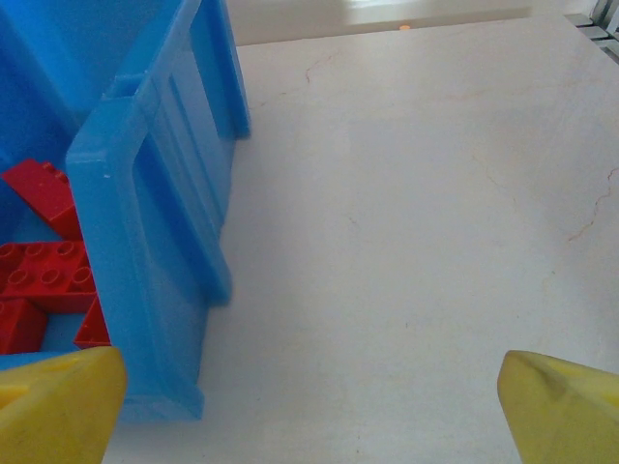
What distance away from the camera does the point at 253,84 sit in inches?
12.90

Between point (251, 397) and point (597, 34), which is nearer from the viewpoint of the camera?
point (251, 397)

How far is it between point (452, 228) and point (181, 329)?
0.146 metres

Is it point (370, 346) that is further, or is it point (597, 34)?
point (597, 34)

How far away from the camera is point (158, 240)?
0.429 ft

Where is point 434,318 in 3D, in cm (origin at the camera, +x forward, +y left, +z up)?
(17.4, -5.8, -4.0)

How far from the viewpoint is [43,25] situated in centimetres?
23.6

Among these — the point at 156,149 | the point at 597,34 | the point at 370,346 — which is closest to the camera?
the point at 156,149

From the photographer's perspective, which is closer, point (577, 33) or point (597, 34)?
point (577, 33)

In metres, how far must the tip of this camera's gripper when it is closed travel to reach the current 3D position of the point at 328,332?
0.082

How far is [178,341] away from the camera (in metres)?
0.145

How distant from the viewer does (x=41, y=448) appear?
6.7 cm

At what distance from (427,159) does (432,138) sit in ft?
0.073

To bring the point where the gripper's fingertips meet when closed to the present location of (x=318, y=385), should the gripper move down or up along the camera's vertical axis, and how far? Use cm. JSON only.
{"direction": "down", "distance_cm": 3.1}

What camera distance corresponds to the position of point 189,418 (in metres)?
0.131

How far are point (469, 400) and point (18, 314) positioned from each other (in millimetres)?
199

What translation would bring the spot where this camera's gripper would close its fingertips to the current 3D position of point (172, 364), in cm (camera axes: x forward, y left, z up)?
(2.1, 4.2, -0.7)

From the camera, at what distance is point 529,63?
310mm

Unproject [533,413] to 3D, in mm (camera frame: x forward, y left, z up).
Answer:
(81, -49, -39)

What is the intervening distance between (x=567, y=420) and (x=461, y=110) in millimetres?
247

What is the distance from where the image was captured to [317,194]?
0.233m

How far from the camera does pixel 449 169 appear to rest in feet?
0.776

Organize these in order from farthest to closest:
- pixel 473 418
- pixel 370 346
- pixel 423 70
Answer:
pixel 423 70
pixel 370 346
pixel 473 418

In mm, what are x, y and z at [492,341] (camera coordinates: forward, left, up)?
(164, -81, -48)

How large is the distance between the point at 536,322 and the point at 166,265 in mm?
158

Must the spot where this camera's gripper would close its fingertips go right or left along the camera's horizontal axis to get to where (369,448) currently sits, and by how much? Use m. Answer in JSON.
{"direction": "right", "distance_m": 0.022}

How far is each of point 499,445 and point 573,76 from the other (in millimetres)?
285
